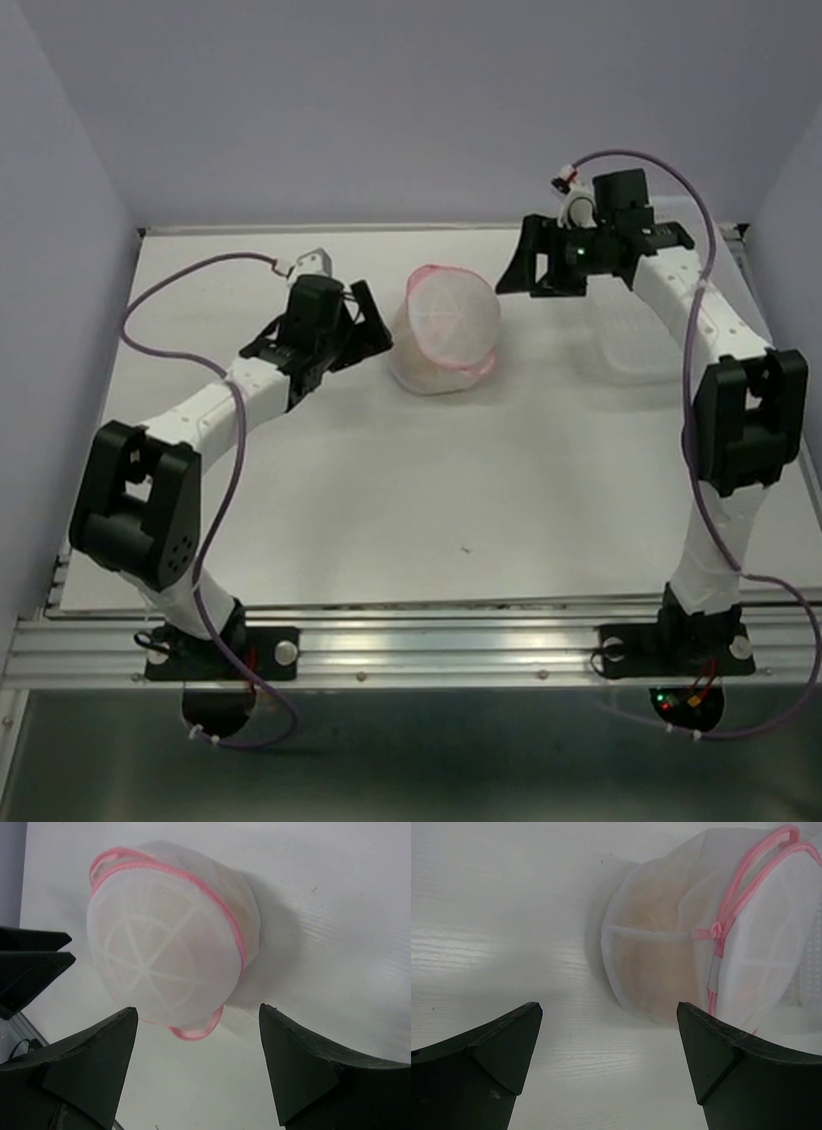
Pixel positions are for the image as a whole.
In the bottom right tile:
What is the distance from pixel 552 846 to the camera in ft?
0.779

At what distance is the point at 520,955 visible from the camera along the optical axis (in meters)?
0.230

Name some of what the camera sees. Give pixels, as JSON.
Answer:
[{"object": "bra", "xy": [658, 950]}]

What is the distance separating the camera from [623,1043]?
0.916 ft

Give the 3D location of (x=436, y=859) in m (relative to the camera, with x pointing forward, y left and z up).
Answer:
(0.199, 0.146, 0.096)

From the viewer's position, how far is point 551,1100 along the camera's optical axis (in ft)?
0.811

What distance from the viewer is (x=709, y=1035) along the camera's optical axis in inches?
3.91

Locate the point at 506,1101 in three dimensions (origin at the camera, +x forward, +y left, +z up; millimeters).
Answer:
(106, 48, -52)

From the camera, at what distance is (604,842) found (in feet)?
0.851

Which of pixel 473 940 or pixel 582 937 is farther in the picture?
pixel 582 937

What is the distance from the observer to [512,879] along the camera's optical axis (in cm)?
22.4

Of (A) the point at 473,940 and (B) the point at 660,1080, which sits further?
(B) the point at 660,1080

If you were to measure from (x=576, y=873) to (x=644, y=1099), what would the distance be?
0.261m

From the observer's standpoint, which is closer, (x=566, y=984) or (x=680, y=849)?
(x=566, y=984)

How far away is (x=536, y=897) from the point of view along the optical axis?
0.233 meters

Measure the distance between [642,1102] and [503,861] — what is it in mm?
290

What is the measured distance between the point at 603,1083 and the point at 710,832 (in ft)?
1.090

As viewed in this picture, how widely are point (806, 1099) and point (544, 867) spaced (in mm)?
250
